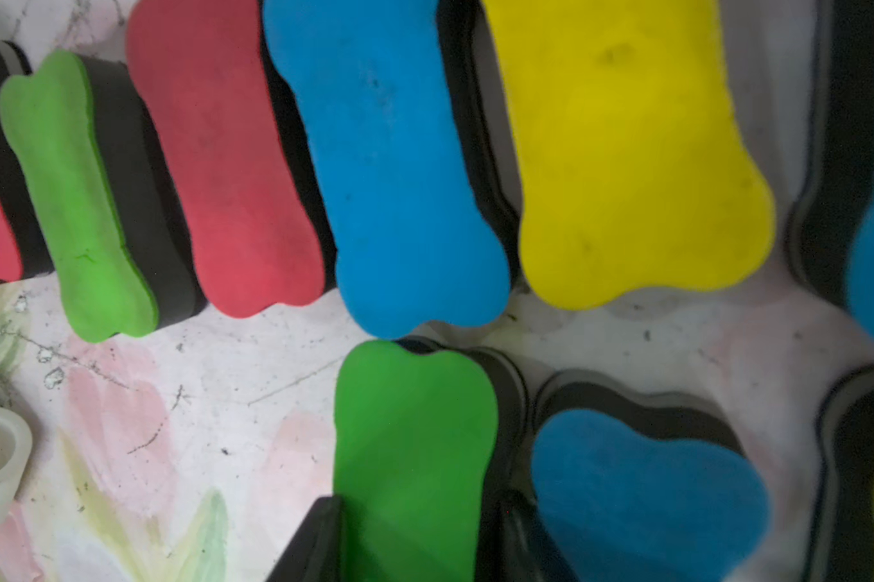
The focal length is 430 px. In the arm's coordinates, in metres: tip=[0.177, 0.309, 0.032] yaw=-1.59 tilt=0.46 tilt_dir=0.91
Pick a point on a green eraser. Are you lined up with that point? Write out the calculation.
Green eraser: pixel (414, 413)
Going straight down, the gripper lands at: (416, 516)
Gap right in the picture ~ 0.001 m
Gap up in the picture ~ 0.025 m
Picture right, in the arm's axes = (cos(yaw), sin(yaw)) = (cos(-1.59), sin(-1.59)) = (-0.019, -1.000)
Picture up, in the arm's axes = (-sin(yaw), cos(yaw)) = (1.000, -0.019)
Move = gap right * picture right + gap up * picture up = 0.001 * (-0.019, -1.000) + 0.025 * (1.000, -0.019) = (0.025, -0.001) m
Goal = tip + move = (0.177, 0.309) + (0.025, -0.001) = (0.202, 0.308) m
Length of the move = sqrt(0.025**2 + (-0.001)**2) = 0.025 m
Lined up (within 0.02 m)? 0.025 >= 0.02, so no
